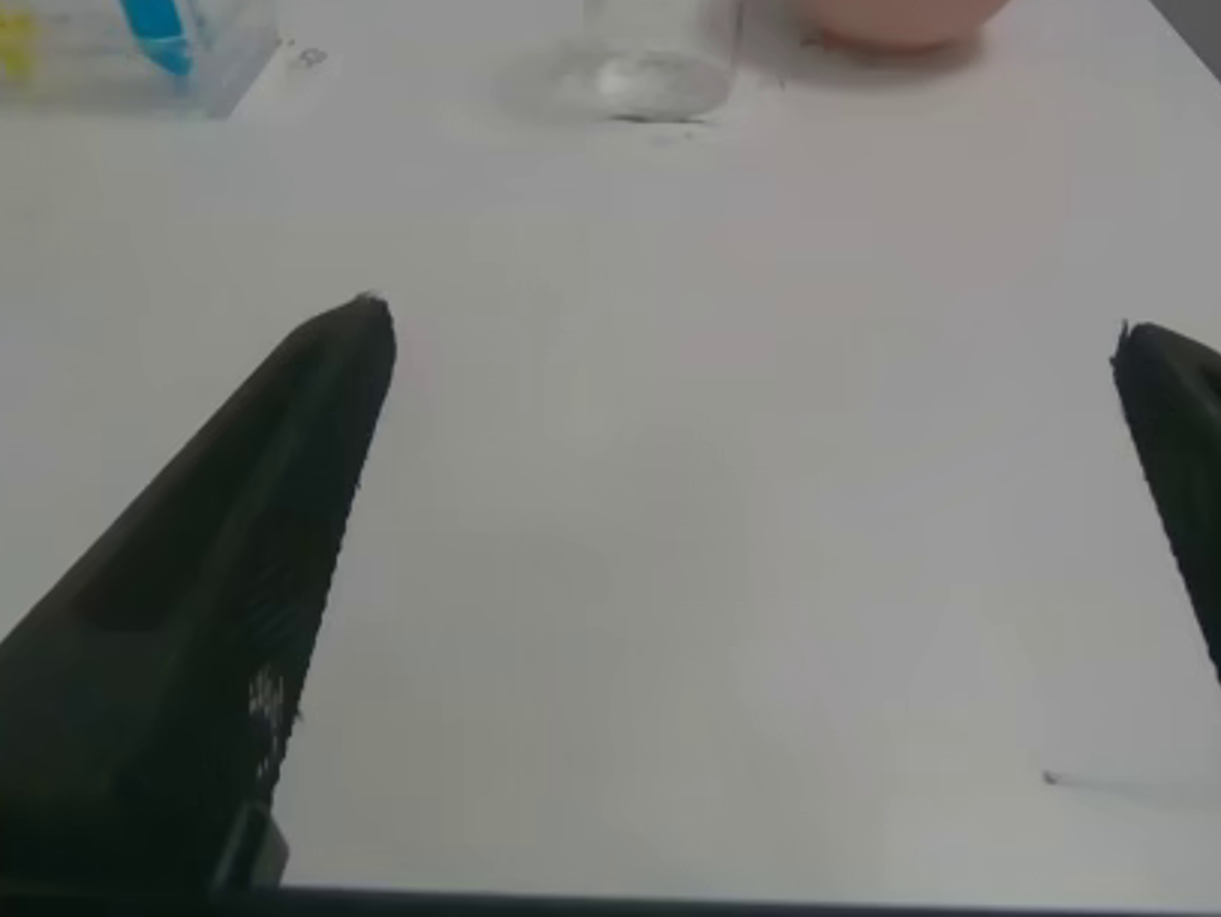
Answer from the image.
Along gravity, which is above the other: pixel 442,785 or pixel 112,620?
pixel 112,620
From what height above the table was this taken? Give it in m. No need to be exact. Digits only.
0.22
